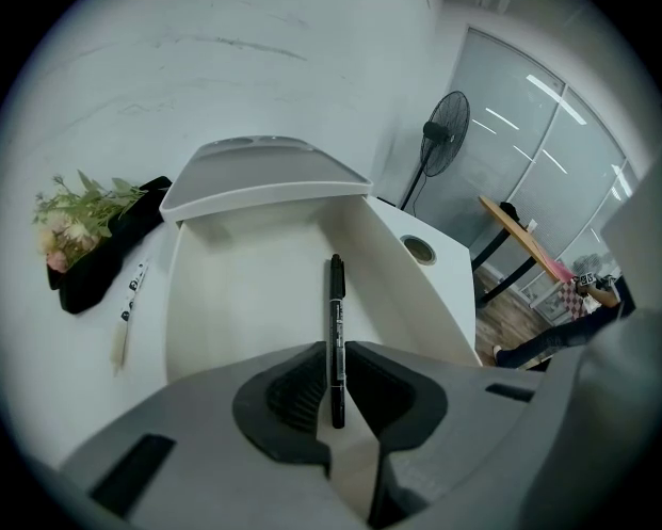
The picture puts the point at [247, 284] at a depth of 13.6 cm.
From the look of it, the black marker at [335, 311] is 13.0 cm from the camera.
The camera is separated from the point at [288, 159] by 17.5 cm.
Between the point at [192, 193] and the point at [472, 241], the one that lies farther from the camera is the point at [472, 241].
